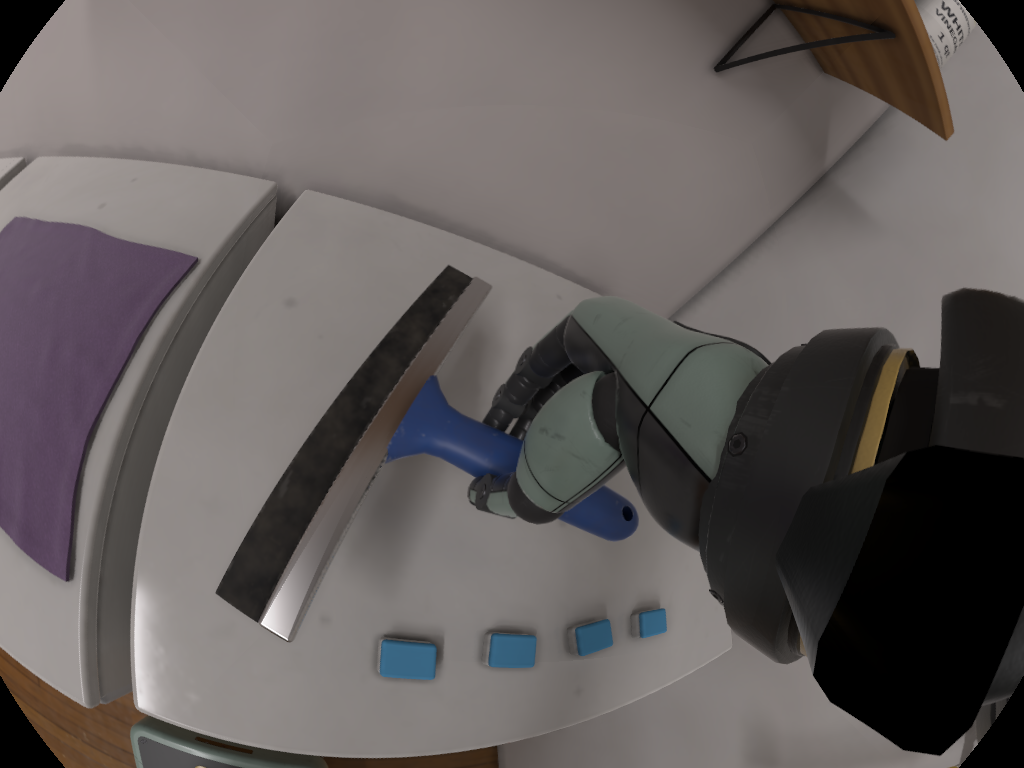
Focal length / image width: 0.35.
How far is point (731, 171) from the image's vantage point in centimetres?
38.2

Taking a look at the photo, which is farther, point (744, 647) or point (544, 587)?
point (744, 647)

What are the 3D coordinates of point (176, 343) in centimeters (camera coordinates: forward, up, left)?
(21.6, 3.6, 30.2)

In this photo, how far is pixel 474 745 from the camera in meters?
0.16

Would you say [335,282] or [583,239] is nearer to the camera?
[335,282]

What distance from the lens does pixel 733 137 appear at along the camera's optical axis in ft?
1.10

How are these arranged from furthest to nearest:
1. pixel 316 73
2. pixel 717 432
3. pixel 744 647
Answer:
1. pixel 744 647
2. pixel 316 73
3. pixel 717 432

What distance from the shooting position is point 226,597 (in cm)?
9.1

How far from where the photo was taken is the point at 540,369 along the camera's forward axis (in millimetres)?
164

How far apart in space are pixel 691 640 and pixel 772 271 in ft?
1.77

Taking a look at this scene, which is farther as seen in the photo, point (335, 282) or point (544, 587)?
point (335, 282)

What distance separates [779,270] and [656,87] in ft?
1.11

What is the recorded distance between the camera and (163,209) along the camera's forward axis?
0.751ft

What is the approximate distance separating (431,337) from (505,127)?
32.0cm

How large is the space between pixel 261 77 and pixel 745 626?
0.56m

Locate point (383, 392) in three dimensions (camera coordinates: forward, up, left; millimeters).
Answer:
(176, -4, 67)

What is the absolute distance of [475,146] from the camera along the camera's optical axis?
1.215 ft

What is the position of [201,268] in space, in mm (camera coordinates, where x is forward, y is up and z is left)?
(235, 110, 297)

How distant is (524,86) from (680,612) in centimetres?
61.3

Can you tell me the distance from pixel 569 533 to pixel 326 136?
0.53m

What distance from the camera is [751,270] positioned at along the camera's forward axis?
48.5 centimetres

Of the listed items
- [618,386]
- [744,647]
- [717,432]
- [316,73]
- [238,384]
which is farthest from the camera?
[744,647]

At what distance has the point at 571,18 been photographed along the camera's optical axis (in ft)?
0.76
